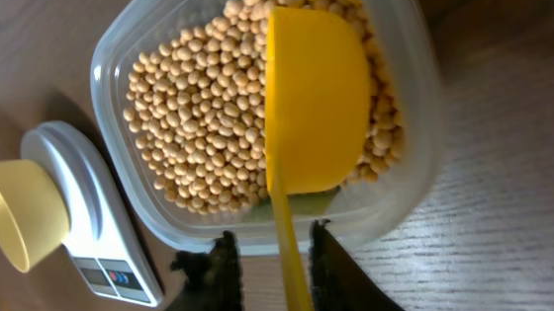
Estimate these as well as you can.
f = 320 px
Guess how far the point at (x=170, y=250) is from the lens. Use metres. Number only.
0.315
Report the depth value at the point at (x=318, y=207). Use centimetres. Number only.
13.6
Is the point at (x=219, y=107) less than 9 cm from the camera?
no
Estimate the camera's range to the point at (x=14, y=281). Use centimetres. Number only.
70.6
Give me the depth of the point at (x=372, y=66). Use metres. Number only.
0.111
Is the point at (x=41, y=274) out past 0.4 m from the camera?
yes
